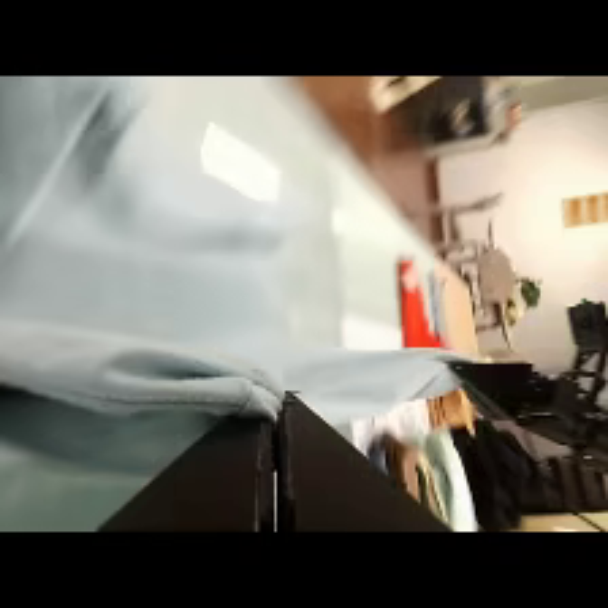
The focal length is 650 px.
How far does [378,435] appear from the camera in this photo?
115.9 centimetres

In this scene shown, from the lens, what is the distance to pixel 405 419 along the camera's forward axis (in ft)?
4.672

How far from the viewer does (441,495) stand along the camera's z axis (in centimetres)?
141.6

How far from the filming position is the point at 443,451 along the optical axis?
1489 mm
